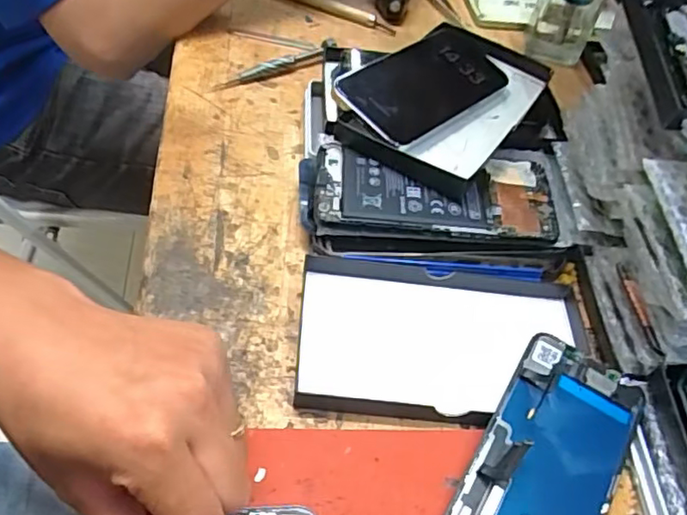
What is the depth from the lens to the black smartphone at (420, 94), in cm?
45.1
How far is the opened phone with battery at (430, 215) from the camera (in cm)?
41.1
